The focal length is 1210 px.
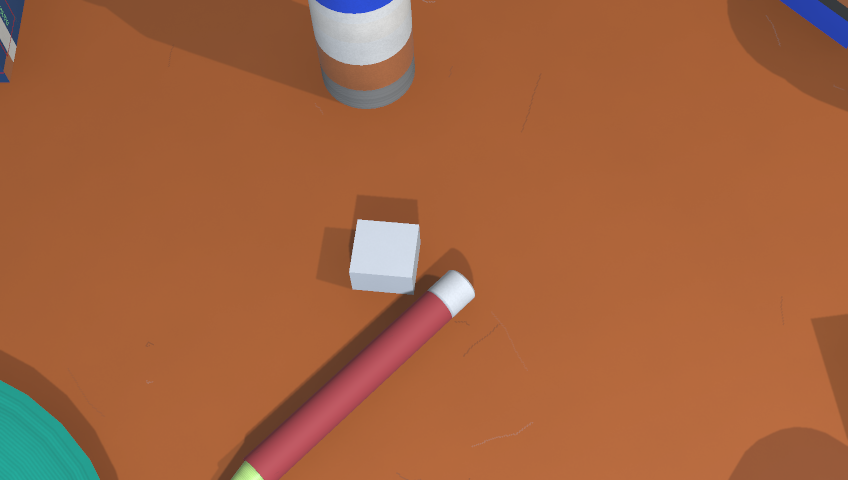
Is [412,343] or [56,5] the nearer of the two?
[412,343]

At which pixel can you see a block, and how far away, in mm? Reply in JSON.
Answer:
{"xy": [385, 257], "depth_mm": 516}

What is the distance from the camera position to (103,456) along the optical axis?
0.496 metres

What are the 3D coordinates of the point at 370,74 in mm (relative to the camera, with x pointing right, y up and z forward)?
(-24, 75, 548)

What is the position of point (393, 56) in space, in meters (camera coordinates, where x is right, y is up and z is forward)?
(-0.014, 0.082, 0.544)

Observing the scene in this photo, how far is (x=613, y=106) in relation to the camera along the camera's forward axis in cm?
56.8

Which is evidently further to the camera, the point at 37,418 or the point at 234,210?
the point at 234,210

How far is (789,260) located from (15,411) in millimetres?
331

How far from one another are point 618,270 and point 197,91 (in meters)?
0.217

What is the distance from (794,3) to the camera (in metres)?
0.585

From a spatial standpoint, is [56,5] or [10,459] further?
[56,5]

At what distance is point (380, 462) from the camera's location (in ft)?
1.611

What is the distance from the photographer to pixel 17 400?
1.617ft

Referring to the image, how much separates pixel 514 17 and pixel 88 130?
0.211 metres

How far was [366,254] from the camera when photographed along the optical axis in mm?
517

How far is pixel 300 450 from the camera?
0.482 metres

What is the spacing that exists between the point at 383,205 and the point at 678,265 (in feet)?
0.436

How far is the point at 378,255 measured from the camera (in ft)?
1.694
